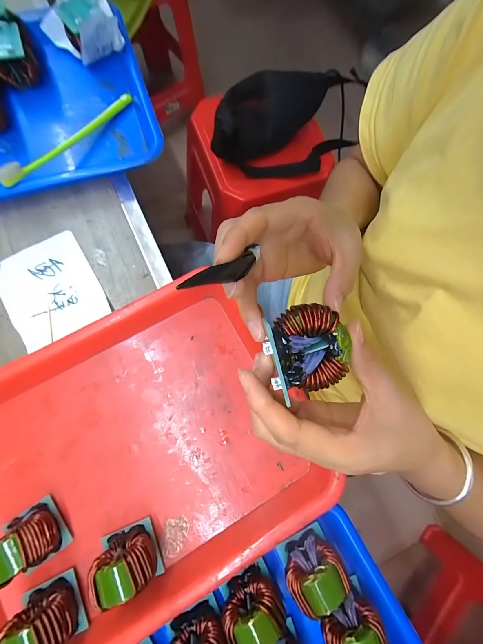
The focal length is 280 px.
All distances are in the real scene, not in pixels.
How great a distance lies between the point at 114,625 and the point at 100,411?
16.9 cm

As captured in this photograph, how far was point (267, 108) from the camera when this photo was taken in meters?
0.570

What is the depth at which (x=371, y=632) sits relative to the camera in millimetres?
216

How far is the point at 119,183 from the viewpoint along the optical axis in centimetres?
34.0

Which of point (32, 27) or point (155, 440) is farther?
point (32, 27)

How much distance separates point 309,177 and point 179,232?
0.746 m

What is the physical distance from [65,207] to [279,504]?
0.398 m

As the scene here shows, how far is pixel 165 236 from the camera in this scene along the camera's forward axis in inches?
47.88

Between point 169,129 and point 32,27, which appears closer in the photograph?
point 32,27

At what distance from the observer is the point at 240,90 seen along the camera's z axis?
556 millimetres

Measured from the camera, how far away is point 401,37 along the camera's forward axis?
1.534 m

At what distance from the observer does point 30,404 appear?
0.904ft

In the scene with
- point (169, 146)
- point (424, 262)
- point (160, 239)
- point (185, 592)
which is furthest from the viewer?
point (169, 146)

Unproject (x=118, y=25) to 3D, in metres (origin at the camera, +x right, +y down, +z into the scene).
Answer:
(-0.155, -0.374, 0.353)

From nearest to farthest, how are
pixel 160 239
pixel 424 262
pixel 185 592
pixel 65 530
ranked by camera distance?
pixel 424 262 → pixel 185 592 → pixel 65 530 → pixel 160 239

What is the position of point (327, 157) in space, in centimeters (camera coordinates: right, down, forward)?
(19.9, -37.8, 64.6)

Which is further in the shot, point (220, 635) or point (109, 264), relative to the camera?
point (109, 264)

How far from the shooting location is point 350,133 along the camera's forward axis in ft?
2.131

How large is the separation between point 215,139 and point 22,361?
1.676 ft

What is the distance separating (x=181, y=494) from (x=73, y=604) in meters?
0.113

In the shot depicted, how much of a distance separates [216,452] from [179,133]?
1501 mm

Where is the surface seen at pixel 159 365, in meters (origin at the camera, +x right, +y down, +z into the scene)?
(-0.086, 0.045, 0.295)

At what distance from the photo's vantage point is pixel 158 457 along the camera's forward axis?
27.6 centimetres
